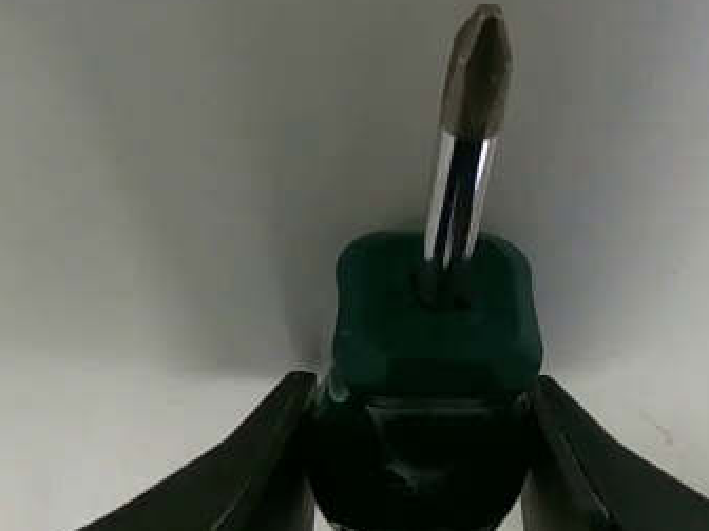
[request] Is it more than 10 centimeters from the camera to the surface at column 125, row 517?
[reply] No.
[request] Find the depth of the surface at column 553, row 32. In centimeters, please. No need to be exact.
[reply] 8 centimeters.
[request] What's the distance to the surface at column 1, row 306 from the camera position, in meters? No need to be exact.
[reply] 0.13 meters.
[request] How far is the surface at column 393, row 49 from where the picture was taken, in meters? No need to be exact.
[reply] 0.08 meters.
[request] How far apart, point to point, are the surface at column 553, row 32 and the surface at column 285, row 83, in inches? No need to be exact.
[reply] 1 inch.
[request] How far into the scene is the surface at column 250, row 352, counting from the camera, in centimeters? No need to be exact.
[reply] 14 centimeters.
